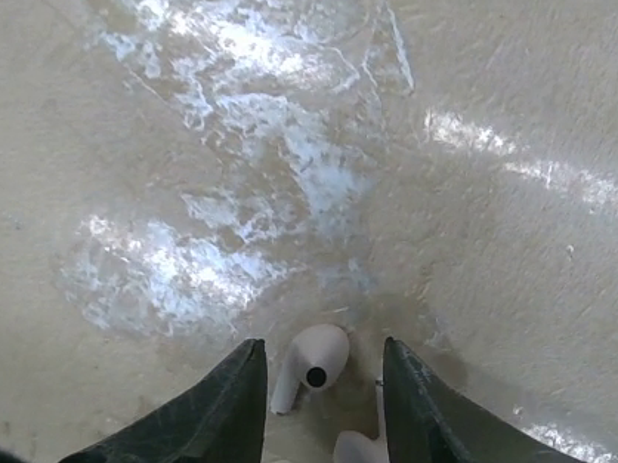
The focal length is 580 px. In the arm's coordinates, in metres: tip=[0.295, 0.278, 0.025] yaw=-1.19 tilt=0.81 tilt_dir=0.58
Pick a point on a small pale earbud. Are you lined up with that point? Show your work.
Small pale earbud: pixel (318, 354)
Going straight down, the gripper lands at: (328, 347)
Offset right in the picture ≈ -0.003 m
Offset up in the picture ≈ -0.002 m
Picture right, in the arm's axes = (cos(yaw), sin(yaw)) = (cos(-1.19), sin(-1.19)) = (0.372, -0.928)
Picture up, in the arm's axes = (-sin(yaw), cos(yaw)) = (0.928, 0.372)
Move = offset right × picture right + offset up × picture up = -0.003 × (0.372, -0.928) + (-0.002) × (0.928, 0.372) = (-0.003, 0.002) m
Target = tip + move = (0.295, 0.278) + (-0.003, 0.002) = (0.292, 0.280) m
Length of the move = √((-0.003)² + 0.002²) = 0.004 m
Lined up (within 0.02 m)? 0.004 < 0.02, so yes
